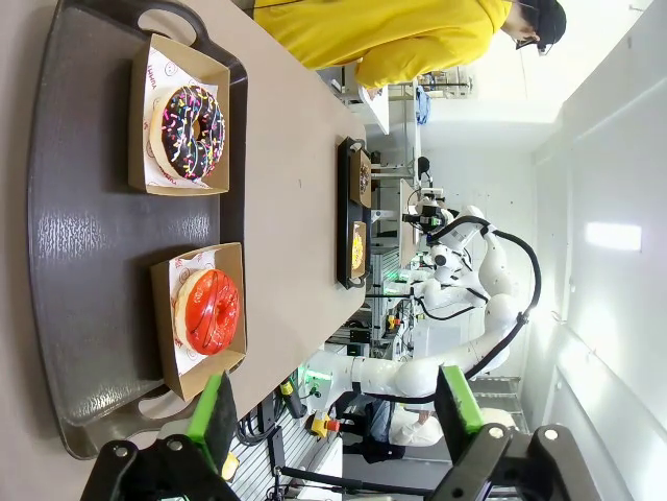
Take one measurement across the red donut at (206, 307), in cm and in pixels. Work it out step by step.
True size ≈ 8.9 cm
Edge pixels: (207, 269), (207, 354)
Size in pixels = 354 − 269 = 85 px
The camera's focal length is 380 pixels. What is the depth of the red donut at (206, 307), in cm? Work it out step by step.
Distance = focal length × true size ÷ size in pixels = 380 × 8.9 ÷ 85 = 39.8 cm
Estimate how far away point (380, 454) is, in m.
2.786
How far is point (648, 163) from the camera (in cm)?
184.9
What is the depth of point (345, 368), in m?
1.120
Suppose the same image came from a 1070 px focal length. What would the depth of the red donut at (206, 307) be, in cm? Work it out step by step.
Distance = focal length × true size ÷ size in pixels = 1070 × 8.9 ÷ 85 = 112.0 cm
